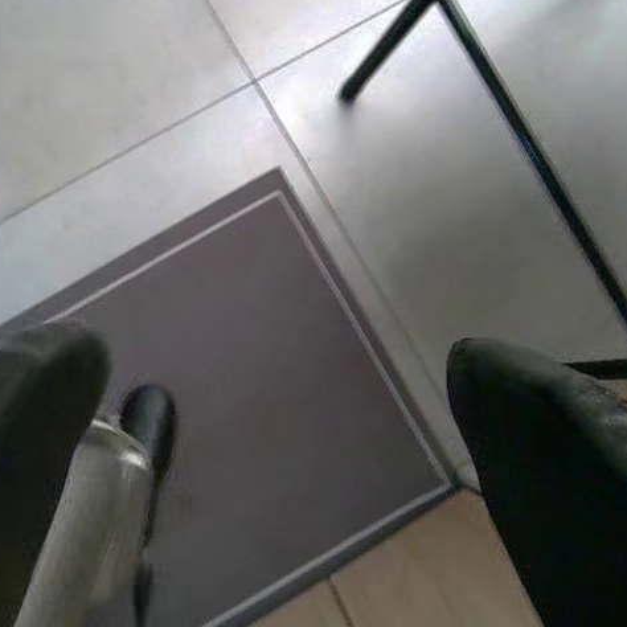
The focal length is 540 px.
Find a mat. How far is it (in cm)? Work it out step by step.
Position in the image: (248, 389)
Endpoints: (96, 270), (285, 601)
Span in pixels = sqrt((285 - 96)^2 + (601 - 270)^2) = 381 px
True span: about 46.8 cm
Depth = focal length * true span / span in pixels = 540 * 46.8 / 381 = 66.3 cm
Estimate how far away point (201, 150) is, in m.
0.67
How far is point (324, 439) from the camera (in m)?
0.67
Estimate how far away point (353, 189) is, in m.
0.69
